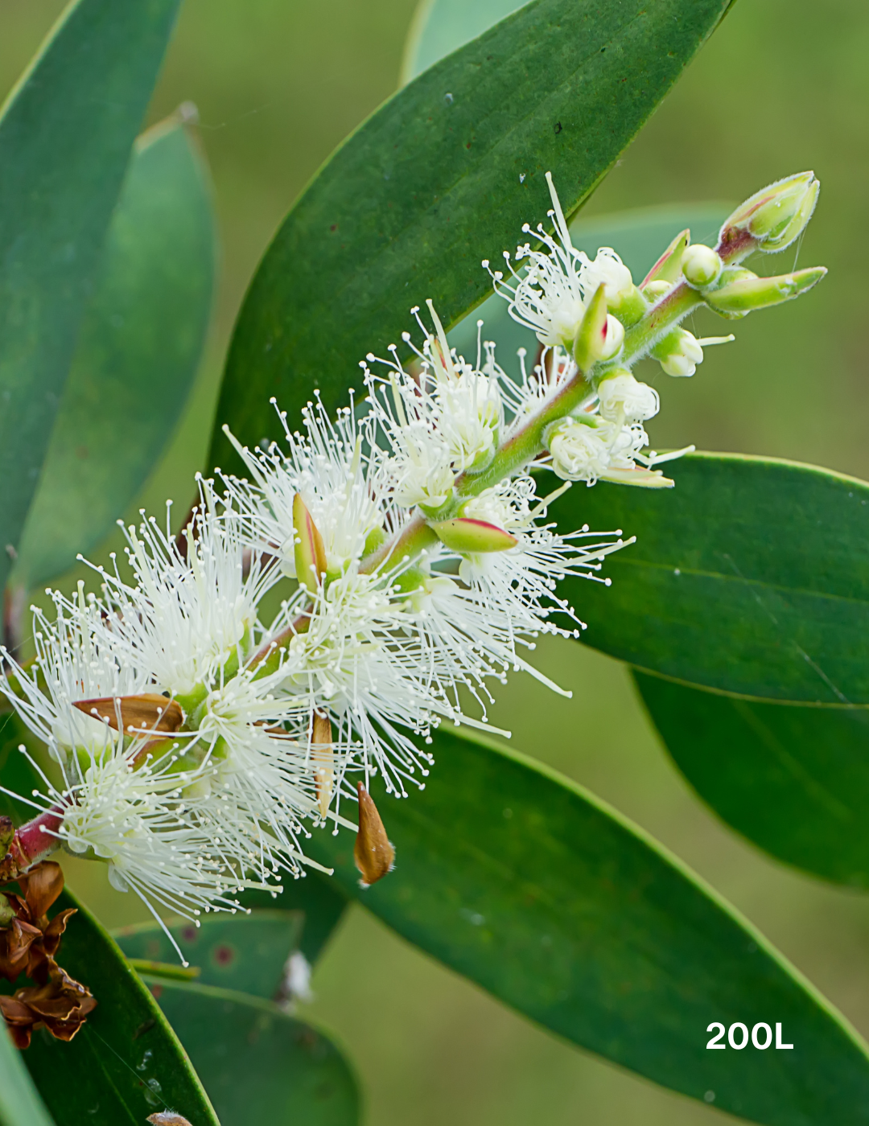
What is the longest measurement of the unopened flower bud near column 762, row 290? Answer: 0.4 inches
What's the range from the camera to the unopened flower bud near column 762, row 290? Answer: 5.9 inches
